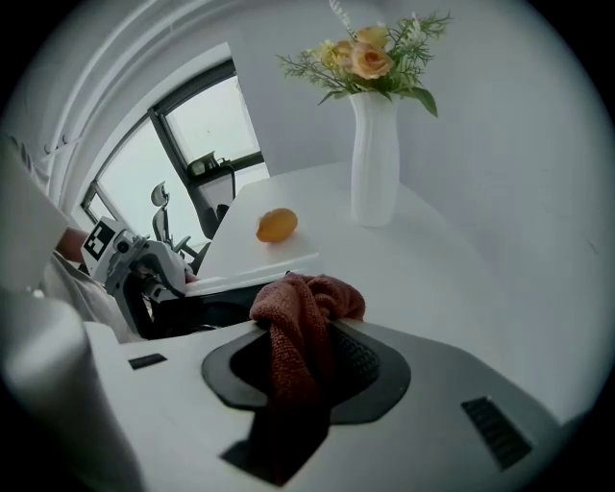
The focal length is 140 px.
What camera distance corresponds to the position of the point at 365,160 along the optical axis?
211 millimetres

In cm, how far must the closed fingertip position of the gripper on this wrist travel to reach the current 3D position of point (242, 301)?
6.8

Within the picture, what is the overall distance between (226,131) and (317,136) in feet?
2.93

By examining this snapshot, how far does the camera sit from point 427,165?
58.4cm

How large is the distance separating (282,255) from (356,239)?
14.9 cm

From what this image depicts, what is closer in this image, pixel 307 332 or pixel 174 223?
pixel 307 332

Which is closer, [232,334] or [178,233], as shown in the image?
[232,334]

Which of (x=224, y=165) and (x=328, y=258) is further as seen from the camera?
(x=224, y=165)

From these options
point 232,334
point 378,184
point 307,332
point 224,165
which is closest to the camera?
point 232,334

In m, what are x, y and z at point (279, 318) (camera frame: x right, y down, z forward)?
(-0.017, 0.045, 0.083)

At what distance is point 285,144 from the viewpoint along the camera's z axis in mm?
912

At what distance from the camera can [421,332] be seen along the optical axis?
0.14 meters

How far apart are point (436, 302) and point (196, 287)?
339mm

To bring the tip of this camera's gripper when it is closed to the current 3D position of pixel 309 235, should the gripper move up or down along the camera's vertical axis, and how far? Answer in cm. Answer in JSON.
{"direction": "up", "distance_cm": 7.5}

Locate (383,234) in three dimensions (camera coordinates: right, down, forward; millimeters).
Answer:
(154, -22, 269)

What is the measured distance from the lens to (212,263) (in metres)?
0.31

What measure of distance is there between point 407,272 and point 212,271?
0.38 m

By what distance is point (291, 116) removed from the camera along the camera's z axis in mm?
775

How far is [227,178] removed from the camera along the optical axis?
3.777ft

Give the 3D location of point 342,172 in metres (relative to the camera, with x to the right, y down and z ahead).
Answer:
(0.137, -0.283, 0.514)

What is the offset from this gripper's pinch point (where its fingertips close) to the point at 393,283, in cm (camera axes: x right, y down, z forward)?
(14.0, 0.5, 9.4)

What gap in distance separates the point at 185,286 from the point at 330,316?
0.19m

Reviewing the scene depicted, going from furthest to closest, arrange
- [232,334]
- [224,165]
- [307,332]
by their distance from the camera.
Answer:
1. [224,165]
2. [307,332]
3. [232,334]

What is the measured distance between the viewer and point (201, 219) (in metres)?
1.30

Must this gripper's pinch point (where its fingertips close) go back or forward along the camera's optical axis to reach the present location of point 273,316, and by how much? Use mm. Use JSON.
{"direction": "back", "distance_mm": 22}

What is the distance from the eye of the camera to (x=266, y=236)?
28.3 centimetres

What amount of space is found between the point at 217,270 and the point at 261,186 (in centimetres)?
42.2
